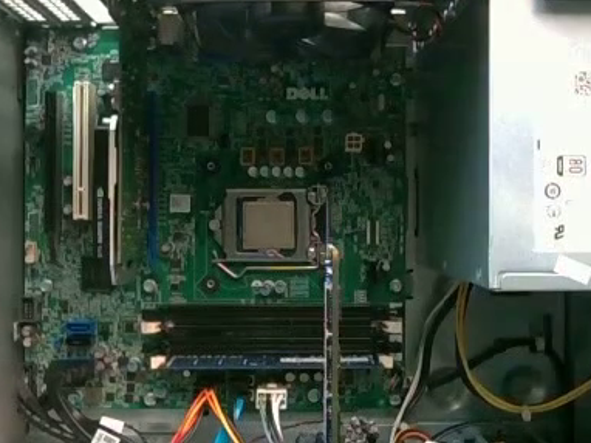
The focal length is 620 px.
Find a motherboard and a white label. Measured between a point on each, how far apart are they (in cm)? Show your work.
Motherboard: pixel (197, 188), depth ≈ 39.2 cm
White label: pixel (585, 183), depth ≈ 25.1 cm
Offset in the image plane ≈ 18.2 cm
Depth offset = 39.2 - 25.1 = 14.1 cm
Straight-line distance = √(offset in the image plane² + depth offset²) = √(18.2² + 14.1²) = 23.0 cm
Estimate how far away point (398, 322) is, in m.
0.38
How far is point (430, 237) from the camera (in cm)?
36.9
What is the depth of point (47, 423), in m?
0.34
